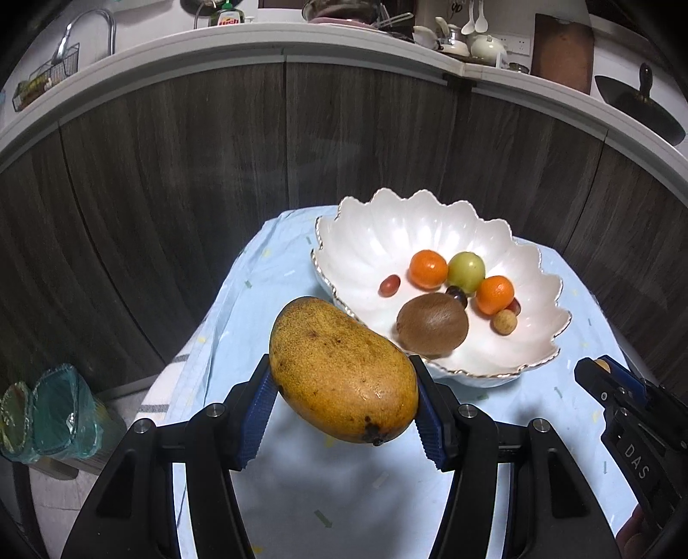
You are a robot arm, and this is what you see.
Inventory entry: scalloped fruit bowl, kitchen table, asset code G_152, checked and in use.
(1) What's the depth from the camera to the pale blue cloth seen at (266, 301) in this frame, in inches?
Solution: 10.5 inches
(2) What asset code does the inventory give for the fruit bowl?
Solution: The asset code for the fruit bowl is G_152.
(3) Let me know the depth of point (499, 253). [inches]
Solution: 12.3 inches
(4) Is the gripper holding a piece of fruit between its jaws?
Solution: Yes, the gripper is holding a piece of fruit.
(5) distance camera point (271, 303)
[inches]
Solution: 10.5 inches
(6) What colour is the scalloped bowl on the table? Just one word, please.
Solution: White
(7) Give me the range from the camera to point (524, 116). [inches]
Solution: 14.3 inches
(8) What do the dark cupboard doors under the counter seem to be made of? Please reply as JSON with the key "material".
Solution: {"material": "wood"}
